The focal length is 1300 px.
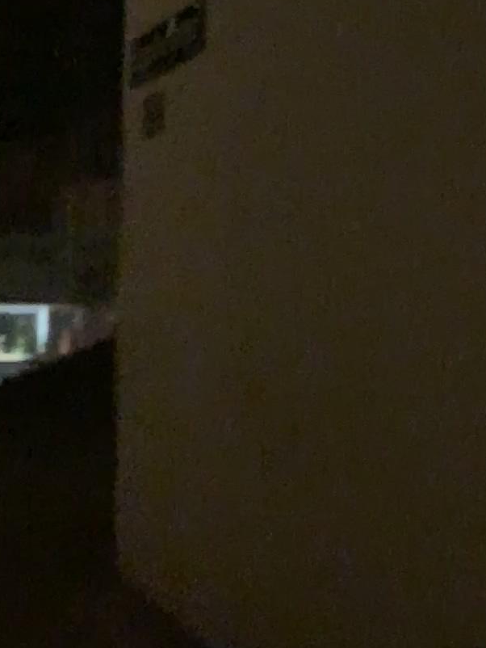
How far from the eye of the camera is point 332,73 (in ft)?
13.1

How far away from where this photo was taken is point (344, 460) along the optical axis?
386cm

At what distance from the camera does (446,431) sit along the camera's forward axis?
332 centimetres

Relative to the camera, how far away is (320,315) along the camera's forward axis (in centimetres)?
402

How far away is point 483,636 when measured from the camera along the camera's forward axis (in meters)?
3.18

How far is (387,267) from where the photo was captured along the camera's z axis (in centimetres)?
363
